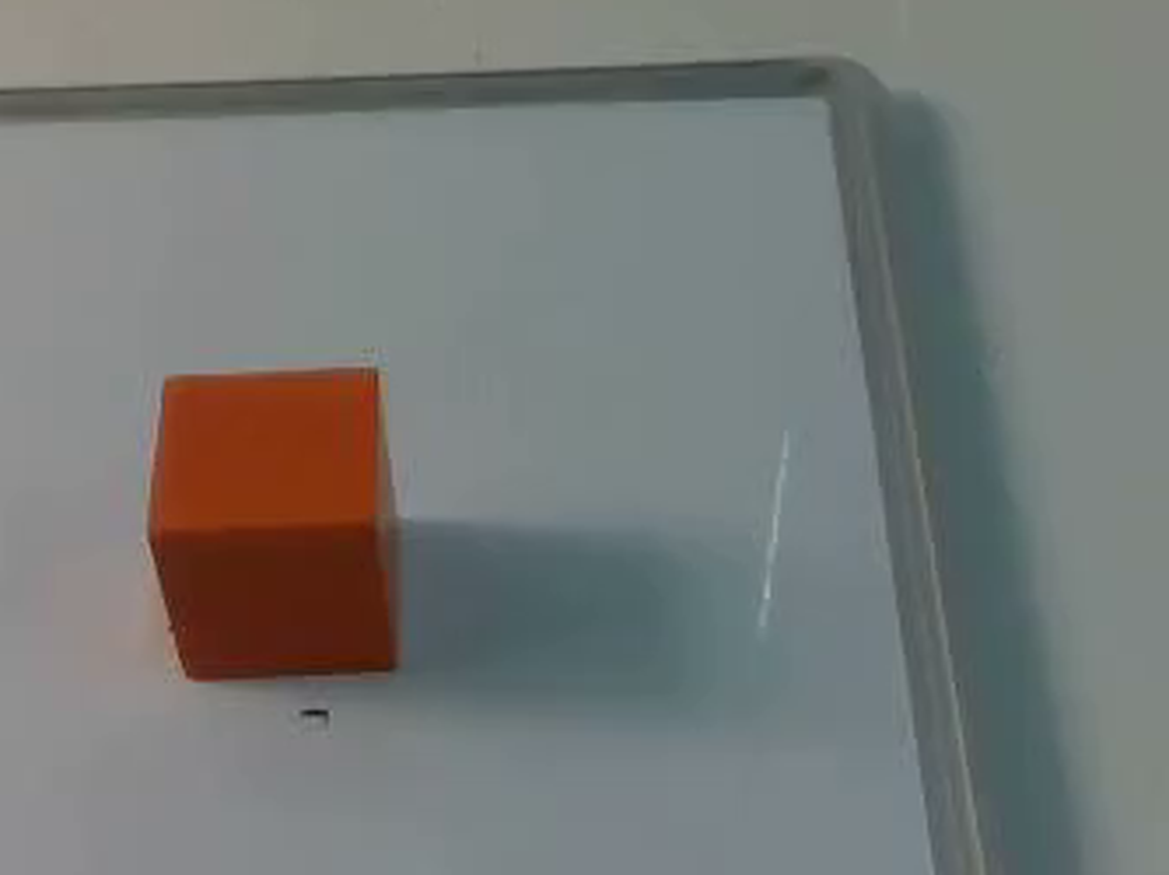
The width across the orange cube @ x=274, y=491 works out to 5.1 centimeters.
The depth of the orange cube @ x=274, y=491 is 45.1 centimeters.
